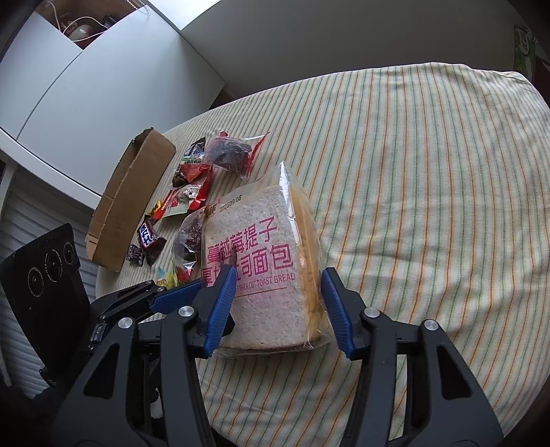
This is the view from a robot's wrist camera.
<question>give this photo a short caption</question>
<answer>gripper reaching for a pink-lettered package</answer>
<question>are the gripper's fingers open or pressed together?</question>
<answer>open, spread apart</answer>
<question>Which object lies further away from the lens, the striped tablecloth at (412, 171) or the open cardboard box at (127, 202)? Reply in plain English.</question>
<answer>Farther: the open cardboard box</answer>
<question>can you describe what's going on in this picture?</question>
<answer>a black gripper with blue-tipped fingers is positioned around a clear plastic package with pink writing on it, lying on a striped cloth. behind the package there are several small, colourful wrapped items and a brown cardboard box. grey and white surfaces fill the background.</answer>
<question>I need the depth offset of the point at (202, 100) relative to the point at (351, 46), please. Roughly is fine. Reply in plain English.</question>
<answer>The point at (202, 100) is farther by 21 centimetres.</answer>
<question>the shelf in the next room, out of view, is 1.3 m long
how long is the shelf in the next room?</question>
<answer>1.3 m</answer>
